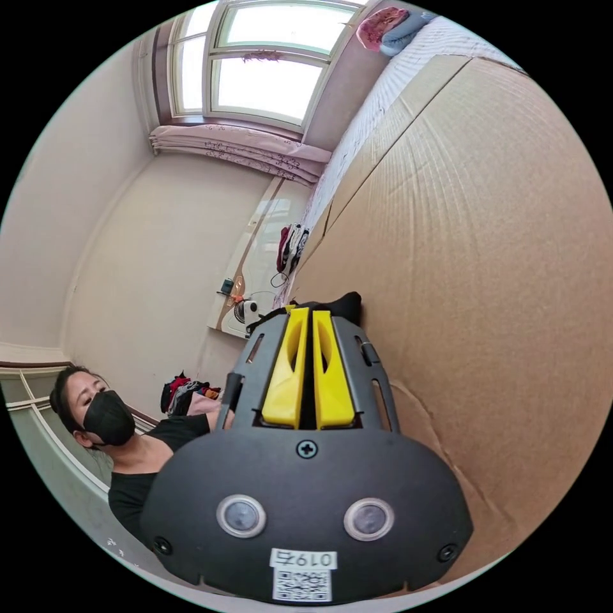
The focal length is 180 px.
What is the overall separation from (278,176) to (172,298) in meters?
3.405

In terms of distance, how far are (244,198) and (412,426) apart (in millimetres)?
4197

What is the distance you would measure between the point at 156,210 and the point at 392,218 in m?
4.550

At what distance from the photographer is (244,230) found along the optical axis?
3079mm

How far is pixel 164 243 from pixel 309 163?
3.314 metres

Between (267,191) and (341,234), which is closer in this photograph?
(341,234)

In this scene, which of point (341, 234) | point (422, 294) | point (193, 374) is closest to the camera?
point (422, 294)

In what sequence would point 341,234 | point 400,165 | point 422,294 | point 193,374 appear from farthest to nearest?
point 193,374
point 341,234
point 400,165
point 422,294

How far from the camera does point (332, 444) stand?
8.1 cm

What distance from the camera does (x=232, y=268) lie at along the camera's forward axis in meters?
2.899

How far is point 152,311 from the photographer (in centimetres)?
253.6

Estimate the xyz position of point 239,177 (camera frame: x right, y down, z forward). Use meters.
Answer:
(-1.463, -3.055, 3.250)

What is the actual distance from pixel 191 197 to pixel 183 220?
0.612 m

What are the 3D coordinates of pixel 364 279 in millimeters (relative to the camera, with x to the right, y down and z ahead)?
(138, -77, 393)

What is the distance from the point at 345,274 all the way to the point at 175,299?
10.500ft

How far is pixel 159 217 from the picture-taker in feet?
8.828

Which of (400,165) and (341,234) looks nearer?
(400,165)

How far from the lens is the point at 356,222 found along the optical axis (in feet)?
1.792

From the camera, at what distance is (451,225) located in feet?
0.600

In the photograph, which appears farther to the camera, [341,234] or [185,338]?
[185,338]

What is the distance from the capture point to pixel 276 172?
10.666 ft

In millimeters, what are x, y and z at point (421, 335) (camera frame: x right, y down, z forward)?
(148, 28, 201)

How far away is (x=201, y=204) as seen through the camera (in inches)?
116.71
